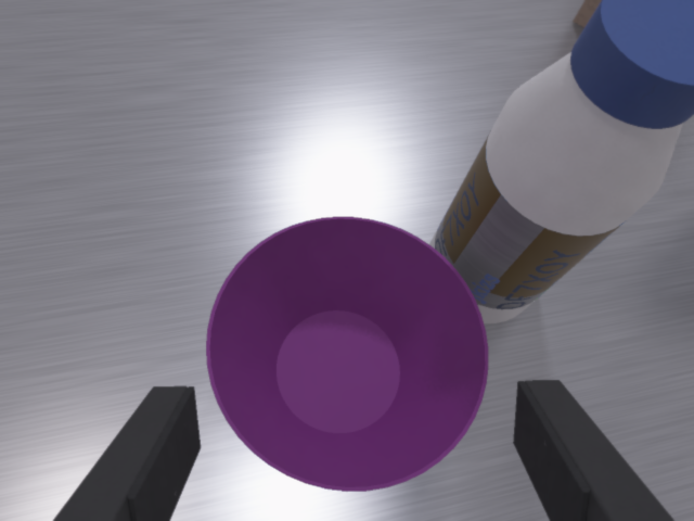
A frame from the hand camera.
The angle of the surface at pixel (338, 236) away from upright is 26°.
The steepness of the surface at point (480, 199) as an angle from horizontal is 90°.
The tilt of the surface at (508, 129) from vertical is 21°.
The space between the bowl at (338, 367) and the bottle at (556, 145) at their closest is 0.7 cm.
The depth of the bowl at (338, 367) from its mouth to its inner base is 3.4 cm.
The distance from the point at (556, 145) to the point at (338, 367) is 10.2 cm.
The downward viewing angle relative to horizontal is 63°.
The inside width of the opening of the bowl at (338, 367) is 7.9 cm.
